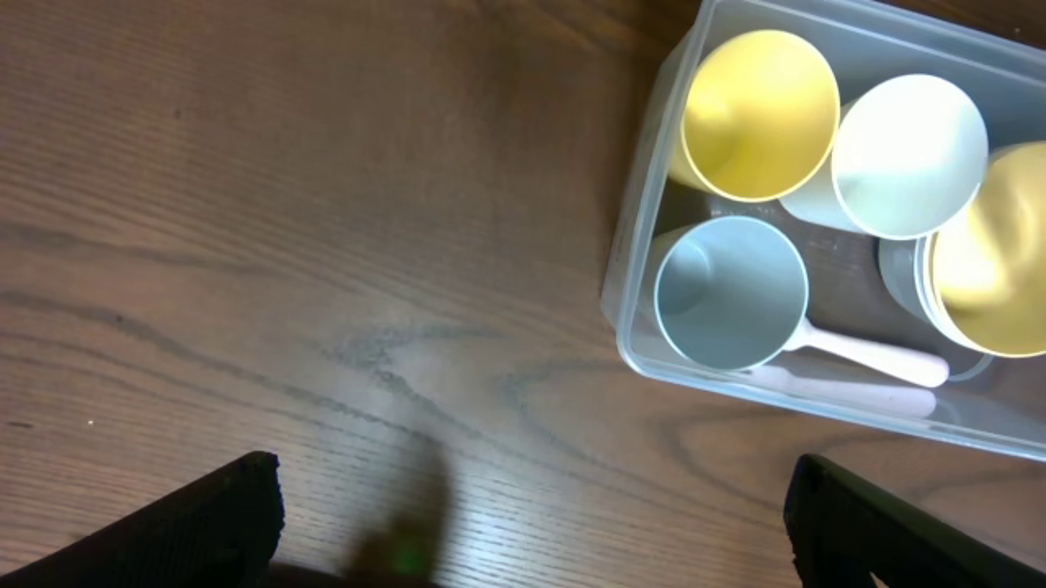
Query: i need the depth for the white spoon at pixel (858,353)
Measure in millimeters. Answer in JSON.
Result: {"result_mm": 351}
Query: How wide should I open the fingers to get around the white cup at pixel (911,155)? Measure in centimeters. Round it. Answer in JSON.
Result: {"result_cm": 7}
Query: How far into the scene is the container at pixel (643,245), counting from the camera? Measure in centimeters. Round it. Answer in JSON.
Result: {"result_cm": 24}
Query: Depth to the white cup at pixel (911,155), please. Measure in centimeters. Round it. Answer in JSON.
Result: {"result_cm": 26}
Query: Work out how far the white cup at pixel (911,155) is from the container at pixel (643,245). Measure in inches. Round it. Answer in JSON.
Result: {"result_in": 6}
